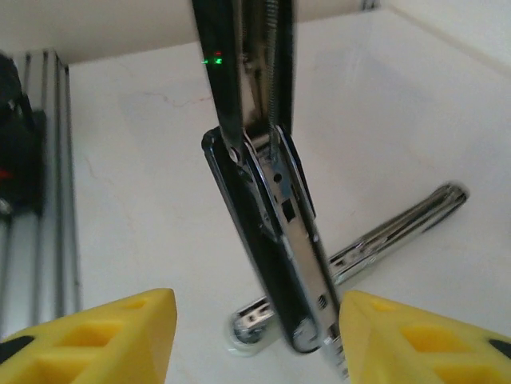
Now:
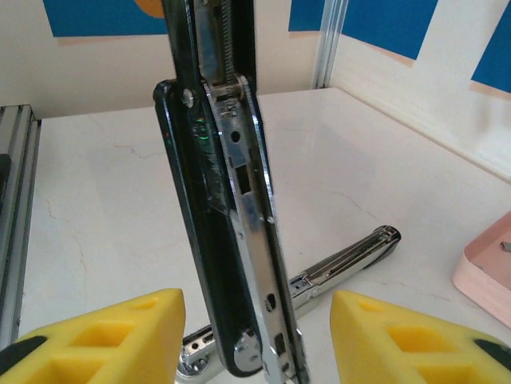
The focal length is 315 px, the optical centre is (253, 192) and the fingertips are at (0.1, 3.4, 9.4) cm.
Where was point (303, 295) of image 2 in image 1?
[358, 265]
